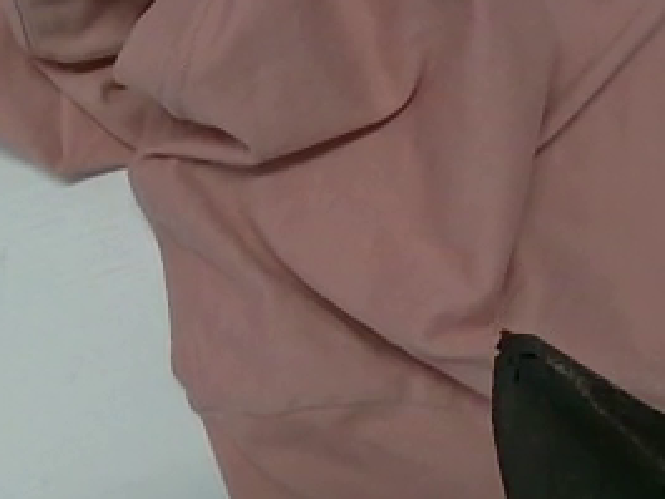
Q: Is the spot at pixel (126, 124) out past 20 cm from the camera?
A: yes
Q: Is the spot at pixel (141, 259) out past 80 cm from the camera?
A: no
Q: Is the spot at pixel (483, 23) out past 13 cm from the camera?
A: yes
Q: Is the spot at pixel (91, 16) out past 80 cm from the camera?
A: no
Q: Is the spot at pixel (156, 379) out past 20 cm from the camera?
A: yes
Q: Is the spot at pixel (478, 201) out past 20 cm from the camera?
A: yes
